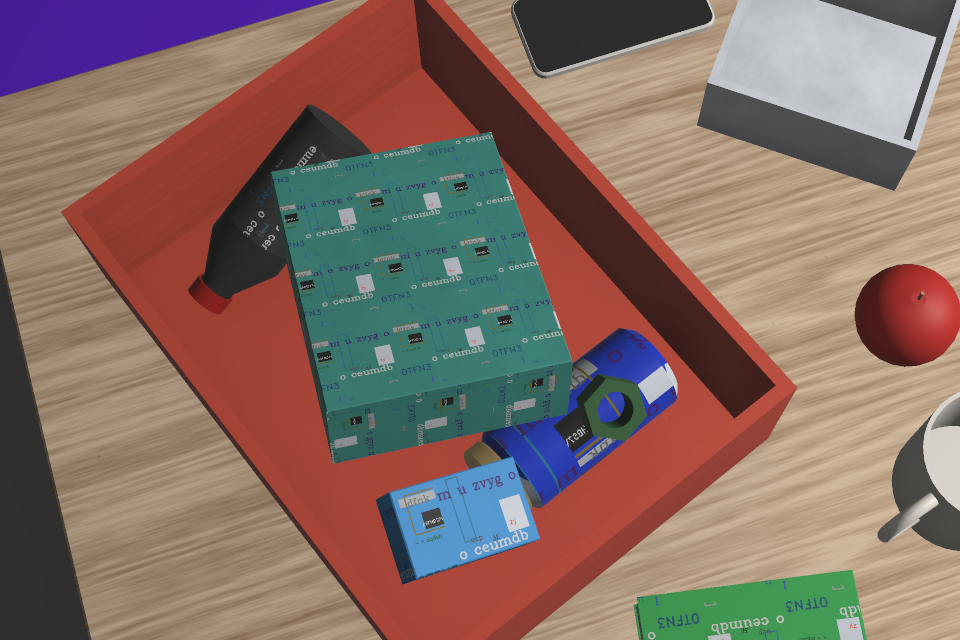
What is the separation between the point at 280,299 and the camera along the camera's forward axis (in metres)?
1.125

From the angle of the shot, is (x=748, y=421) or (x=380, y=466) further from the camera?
(x=380, y=466)

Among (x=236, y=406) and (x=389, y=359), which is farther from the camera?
(x=236, y=406)

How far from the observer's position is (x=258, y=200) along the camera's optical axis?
1068 millimetres

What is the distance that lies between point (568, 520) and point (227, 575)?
0.787 feet

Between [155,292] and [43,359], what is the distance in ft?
0.309

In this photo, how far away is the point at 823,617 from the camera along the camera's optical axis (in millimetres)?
1010

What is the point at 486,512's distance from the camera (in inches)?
38.31

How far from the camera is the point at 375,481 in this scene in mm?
1077

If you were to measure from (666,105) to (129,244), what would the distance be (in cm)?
41.9

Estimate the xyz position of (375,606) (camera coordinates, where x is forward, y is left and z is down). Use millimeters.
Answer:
(930, 64, 174)

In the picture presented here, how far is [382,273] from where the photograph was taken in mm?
956

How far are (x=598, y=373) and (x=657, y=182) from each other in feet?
0.632

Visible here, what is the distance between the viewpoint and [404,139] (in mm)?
1168

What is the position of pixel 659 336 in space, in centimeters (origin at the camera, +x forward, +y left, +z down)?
(110.9, -13.0, 1.2)

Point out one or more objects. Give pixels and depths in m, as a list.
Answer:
- jar (566, 438): 1.020 m
- mug (923, 484): 0.999 m

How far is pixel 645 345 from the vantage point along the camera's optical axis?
1039mm

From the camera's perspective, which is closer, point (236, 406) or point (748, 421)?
point (748, 421)
